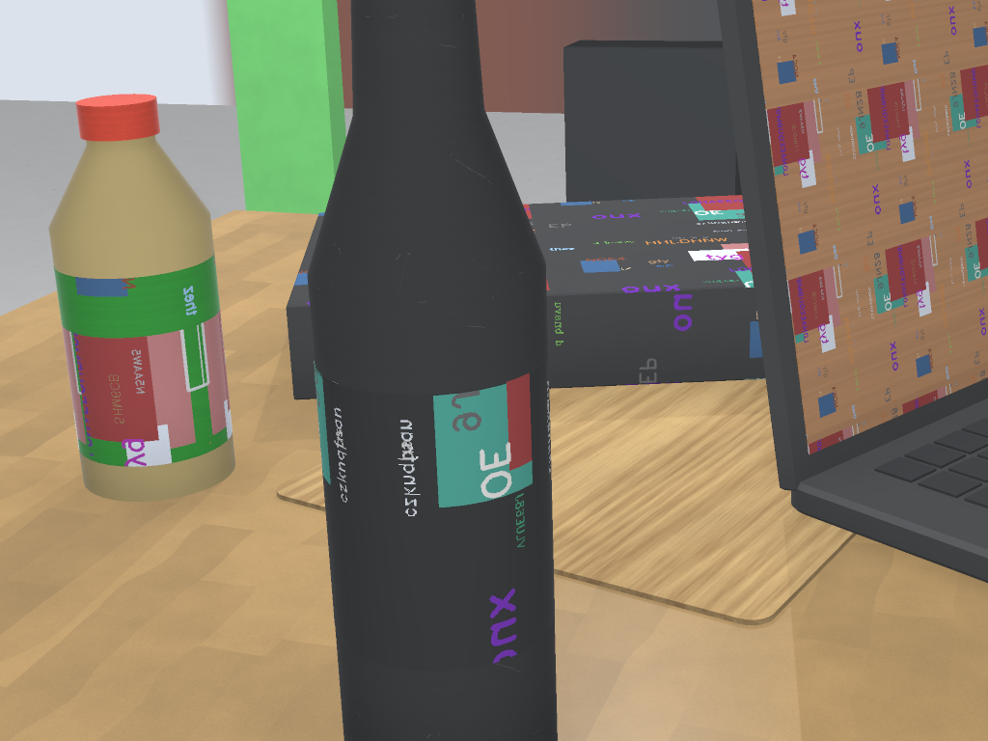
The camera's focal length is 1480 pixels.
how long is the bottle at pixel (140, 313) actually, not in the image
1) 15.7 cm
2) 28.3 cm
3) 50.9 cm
1
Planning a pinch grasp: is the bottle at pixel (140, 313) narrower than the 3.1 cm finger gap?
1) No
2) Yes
1
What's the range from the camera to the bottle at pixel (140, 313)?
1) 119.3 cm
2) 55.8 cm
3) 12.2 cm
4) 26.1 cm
2
